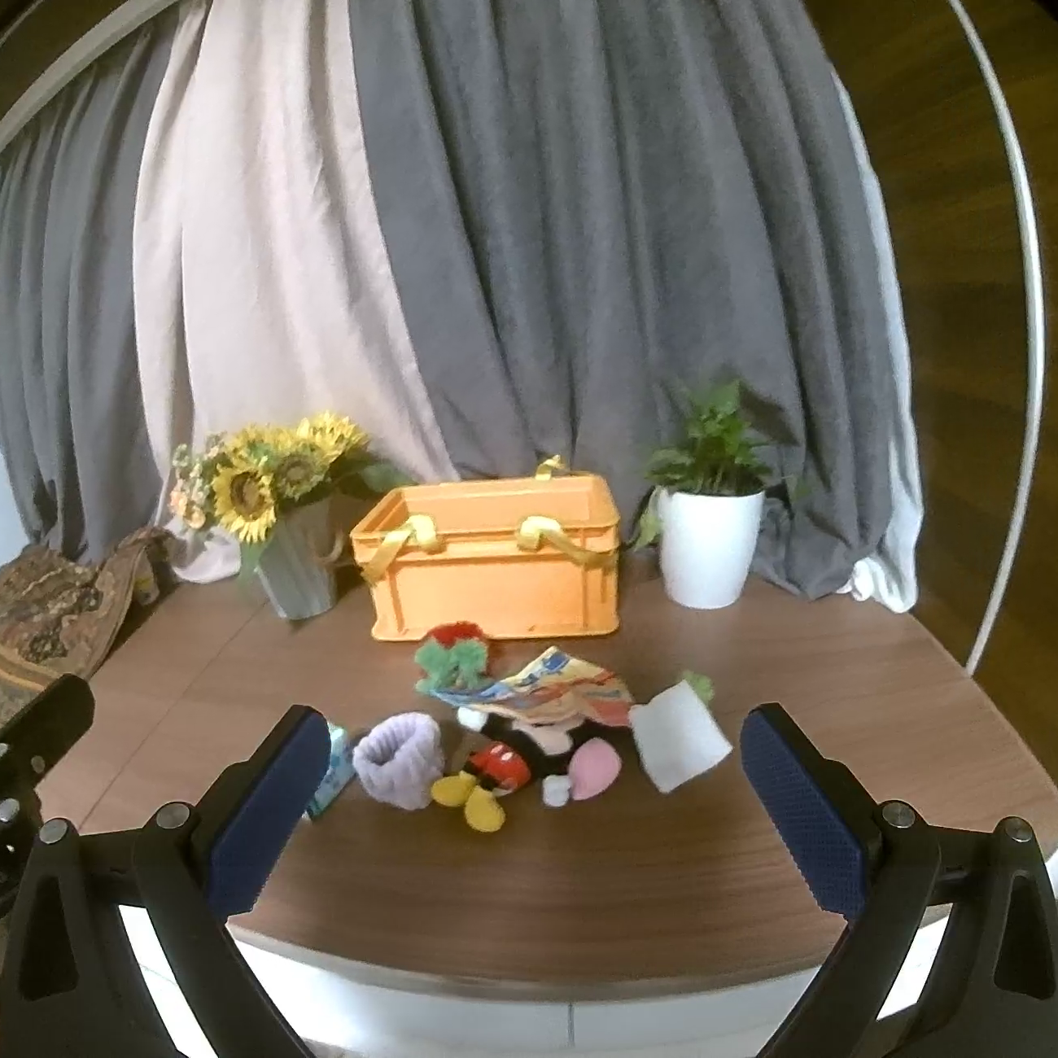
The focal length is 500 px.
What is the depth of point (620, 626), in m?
0.594
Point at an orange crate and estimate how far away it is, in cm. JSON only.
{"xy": [493, 578], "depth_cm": 54.8}
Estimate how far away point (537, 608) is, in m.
0.563
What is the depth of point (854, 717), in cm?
40.3
